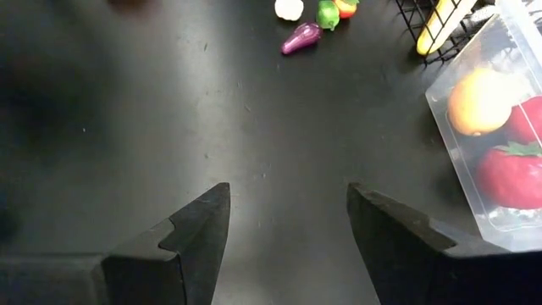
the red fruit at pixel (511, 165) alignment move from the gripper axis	Right by 0.20 m / down by 0.04 m
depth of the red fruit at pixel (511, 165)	0.24 m
